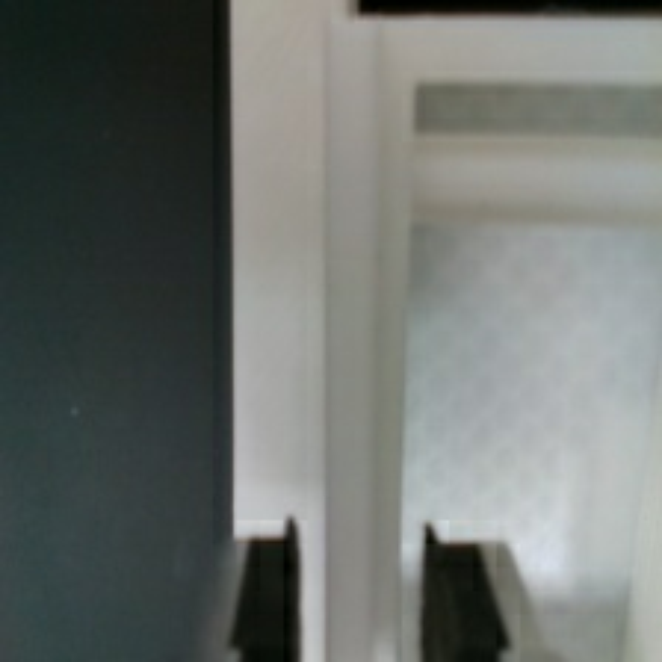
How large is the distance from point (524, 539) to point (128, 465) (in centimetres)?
11.0

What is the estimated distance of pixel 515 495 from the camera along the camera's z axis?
12.2cm

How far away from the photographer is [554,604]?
0.413 ft

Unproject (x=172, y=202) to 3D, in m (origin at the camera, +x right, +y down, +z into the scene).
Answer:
(-0.041, -0.018, 0.119)

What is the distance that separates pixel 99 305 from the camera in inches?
4.98

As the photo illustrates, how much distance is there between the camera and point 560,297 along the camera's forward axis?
0.112m

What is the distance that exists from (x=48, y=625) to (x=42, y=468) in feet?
0.103

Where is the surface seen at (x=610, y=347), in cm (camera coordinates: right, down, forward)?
(6.6, 0.3, 11.3)

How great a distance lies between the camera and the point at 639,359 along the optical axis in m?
0.113

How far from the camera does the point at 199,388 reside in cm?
12.8

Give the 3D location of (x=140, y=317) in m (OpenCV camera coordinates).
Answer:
(-0.052, -0.001, 0.126)

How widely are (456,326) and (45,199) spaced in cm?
10.8

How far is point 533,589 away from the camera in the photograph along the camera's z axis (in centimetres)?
12.6

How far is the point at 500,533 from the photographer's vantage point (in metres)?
0.123

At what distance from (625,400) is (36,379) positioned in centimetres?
15.7

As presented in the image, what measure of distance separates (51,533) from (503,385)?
0.436ft

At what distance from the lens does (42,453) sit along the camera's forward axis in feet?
0.449

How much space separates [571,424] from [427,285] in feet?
0.137
